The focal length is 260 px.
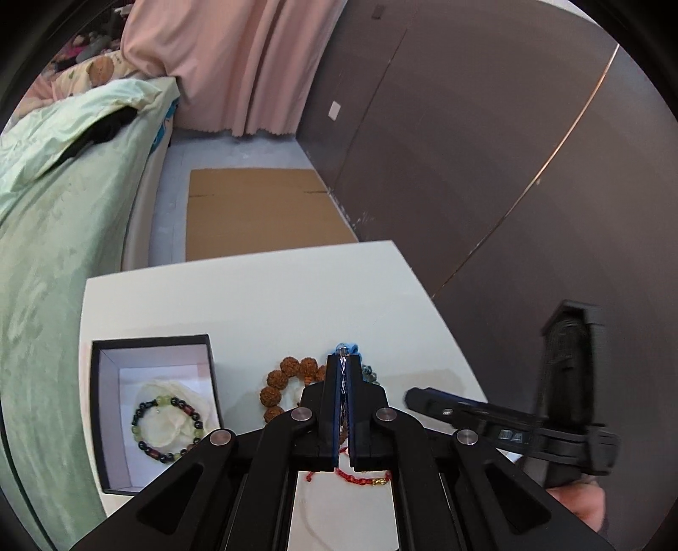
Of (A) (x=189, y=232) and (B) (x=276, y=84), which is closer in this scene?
(A) (x=189, y=232)

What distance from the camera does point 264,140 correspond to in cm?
143.3

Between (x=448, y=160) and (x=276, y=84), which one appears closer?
(x=448, y=160)

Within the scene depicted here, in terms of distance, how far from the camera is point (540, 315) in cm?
49.3

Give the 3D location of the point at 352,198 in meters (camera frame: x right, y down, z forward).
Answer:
(0.053, -0.424, 1.107)

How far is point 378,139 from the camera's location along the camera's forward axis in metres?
0.89

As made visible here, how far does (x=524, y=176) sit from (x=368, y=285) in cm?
50.6

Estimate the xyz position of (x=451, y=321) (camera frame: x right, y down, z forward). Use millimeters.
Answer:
(337, 83, 748)

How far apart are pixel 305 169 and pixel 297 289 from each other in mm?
1272

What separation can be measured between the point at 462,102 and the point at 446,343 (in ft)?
2.29

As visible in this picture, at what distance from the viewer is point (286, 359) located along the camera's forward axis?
23.4 cm

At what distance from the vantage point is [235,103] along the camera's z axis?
3.637 ft

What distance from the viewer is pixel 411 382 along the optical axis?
278mm

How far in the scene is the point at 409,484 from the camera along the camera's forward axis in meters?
0.05

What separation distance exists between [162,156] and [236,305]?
1055 millimetres

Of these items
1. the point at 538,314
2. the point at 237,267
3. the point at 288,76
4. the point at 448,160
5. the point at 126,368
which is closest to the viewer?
the point at 126,368

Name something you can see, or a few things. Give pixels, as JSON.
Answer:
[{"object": "beaded bracelet", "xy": [165, 428]}]

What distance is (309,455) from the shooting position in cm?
6.4
